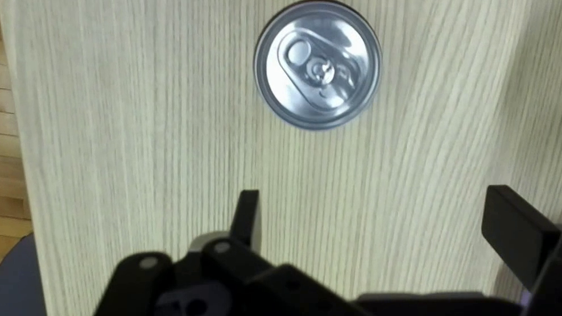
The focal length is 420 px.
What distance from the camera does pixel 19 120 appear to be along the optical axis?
0.976 ft

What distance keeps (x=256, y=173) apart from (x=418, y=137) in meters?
0.118

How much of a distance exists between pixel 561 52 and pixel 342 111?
187 mm

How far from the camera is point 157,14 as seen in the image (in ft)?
0.889

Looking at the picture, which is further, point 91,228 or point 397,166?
point 91,228

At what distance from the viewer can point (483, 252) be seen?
316 millimetres

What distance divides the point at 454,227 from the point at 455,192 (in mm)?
28

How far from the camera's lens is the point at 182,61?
280 millimetres

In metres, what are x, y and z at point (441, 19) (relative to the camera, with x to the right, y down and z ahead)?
(0.104, -0.089, 0.264)

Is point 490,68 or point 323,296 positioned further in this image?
point 490,68

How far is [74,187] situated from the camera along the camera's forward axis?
312mm

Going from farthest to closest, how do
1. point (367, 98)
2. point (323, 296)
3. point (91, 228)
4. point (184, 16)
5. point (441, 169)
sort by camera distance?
point (91, 228) → point (441, 169) → point (184, 16) → point (367, 98) → point (323, 296)

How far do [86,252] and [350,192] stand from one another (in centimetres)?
21.0

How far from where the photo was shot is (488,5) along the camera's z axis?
0.854ft

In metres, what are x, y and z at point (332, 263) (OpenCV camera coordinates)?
(0.040, 0.083, 0.324)

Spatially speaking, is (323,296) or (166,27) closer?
(323,296)

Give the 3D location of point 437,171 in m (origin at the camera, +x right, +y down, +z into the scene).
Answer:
(0.113, 0.010, 0.297)

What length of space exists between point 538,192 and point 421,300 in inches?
10.28

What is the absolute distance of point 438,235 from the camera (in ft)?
1.027

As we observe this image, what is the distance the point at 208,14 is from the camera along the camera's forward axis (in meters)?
0.270

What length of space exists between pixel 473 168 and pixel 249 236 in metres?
0.227

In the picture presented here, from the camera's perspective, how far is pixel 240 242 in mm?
117

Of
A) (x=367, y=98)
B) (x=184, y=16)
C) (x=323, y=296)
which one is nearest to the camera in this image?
(x=323, y=296)
